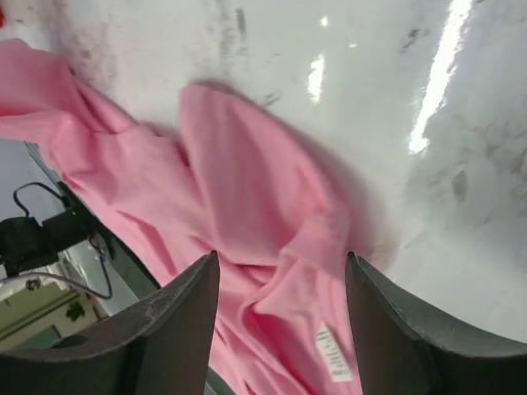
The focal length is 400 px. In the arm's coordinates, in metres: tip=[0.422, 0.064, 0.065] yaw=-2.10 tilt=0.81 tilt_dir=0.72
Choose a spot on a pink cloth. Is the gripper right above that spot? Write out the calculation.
Pink cloth: at (236, 190)
Going straight down, the gripper lands at: (372, 200)
Offset right in the image: about -0.069 m
Offset up in the image: about -0.016 m (measured parallel to the ground, though from here the point appears above the landing spot)
Image right, in the arm's axes = (cos(yaw), sin(yaw)) = (cos(-2.10), sin(-2.10)) = (-0.505, -0.863)
Image up, in the arm's axes = (-sin(yaw), cos(yaw)) = (0.863, -0.505)
Move = offset right * image right + offset up * image up = -0.069 * (-0.505, -0.863) + (-0.016) * (0.863, -0.505) = (0.021, 0.068) m
Target = tip + move = (0.422, 0.064) + (0.021, 0.068) = (0.443, 0.132) m
Distance to move = sqrt(0.021^2 + 0.068^2) = 0.071 m
Lined up (within 0.02 m)? 0.071 >= 0.02, so no
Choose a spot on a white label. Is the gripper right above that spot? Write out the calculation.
White label: at (326, 346)
Going straight down, the gripper lands at: (372, 200)
Offset right in the image: about -0.015 m
Offset up in the image: about -0.121 m
Image right, in the arm's axes = (cos(yaw), sin(yaw)) = (cos(-2.10), sin(-2.10)) = (-0.505, -0.863)
Image up, in the arm's axes = (-sin(yaw), cos(yaw)) = (0.863, -0.505)
Move = offset right * image right + offset up * image up = -0.015 * (-0.505, -0.863) + (-0.121) * (0.863, -0.505) = (-0.097, 0.074) m
Target = tip + move = (0.422, 0.064) + (-0.097, 0.074) = (0.325, 0.138) m
Distance to move = sqrt((-0.097)^2 + 0.074^2) = 0.122 m
Lined up (within 0.02 m)? 0.122 >= 0.02, so no
